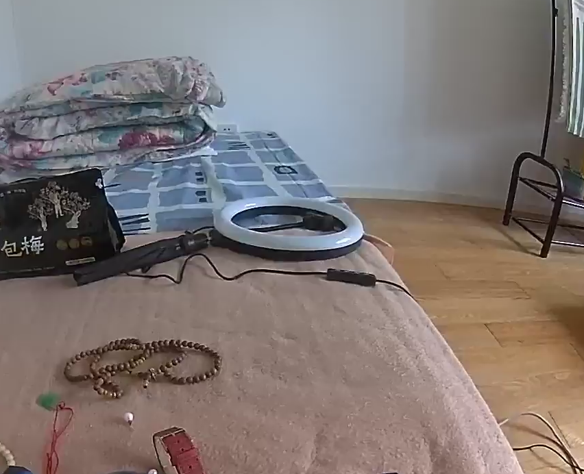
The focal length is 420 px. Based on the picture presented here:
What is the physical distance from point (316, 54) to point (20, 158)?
46.87 inches

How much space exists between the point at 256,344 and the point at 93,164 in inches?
38.77

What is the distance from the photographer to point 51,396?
1.119ft

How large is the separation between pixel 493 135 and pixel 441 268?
0.988 metres

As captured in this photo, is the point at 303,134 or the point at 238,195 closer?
the point at 238,195

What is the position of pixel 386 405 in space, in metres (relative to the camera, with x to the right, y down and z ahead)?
(0.095, 0.152, 0.370)

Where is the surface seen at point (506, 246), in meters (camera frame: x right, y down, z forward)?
(0.911, -0.018, 1.636)

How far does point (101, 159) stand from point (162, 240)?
2.357 feet

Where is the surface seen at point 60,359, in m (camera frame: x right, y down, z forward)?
(-0.250, 0.126, 0.394)

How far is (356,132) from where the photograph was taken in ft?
5.982

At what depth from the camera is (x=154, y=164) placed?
1211 mm

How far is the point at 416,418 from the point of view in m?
0.358

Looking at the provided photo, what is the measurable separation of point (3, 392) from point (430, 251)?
1.409 metres

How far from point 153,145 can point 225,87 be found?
1.865ft

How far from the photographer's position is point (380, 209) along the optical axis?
72.47 inches

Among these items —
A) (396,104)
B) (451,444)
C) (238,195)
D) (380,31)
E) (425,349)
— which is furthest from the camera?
(396,104)

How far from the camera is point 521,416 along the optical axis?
782 mm

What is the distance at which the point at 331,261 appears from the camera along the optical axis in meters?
0.631

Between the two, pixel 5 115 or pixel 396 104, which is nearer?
pixel 5 115

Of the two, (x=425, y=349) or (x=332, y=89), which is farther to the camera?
(x=332, y=89)

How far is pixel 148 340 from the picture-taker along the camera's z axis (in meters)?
0.436

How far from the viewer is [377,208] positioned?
184.1 cm

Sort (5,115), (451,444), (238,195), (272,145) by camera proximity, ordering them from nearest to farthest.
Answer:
(451,444) < (238,195) < (5,115) < (272,145)
